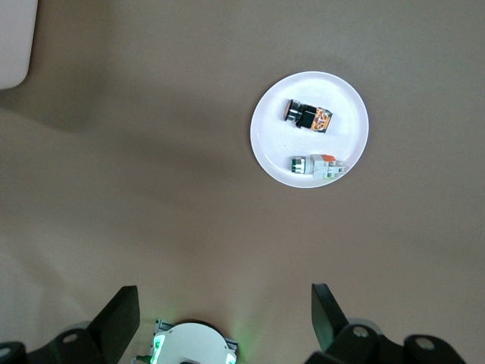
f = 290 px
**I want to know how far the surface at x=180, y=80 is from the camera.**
0.463 m

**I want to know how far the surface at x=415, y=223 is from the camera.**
0.515 m

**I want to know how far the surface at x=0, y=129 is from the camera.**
0.512 m

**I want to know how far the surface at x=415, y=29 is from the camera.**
0.416 m

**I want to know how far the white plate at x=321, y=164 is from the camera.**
0.460 m

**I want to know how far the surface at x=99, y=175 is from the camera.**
0.528 m

